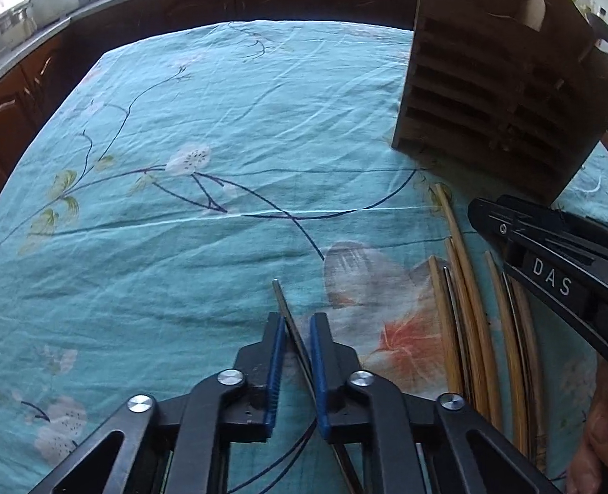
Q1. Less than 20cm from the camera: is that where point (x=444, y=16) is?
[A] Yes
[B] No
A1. A

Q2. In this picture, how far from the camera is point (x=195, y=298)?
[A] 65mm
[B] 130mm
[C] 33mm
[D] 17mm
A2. B

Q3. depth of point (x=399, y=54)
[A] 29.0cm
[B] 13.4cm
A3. A

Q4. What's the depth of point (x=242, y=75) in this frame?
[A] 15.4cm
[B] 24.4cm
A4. B

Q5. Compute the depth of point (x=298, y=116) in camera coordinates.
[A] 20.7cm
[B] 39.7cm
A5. A

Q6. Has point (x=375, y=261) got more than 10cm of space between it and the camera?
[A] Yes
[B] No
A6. A

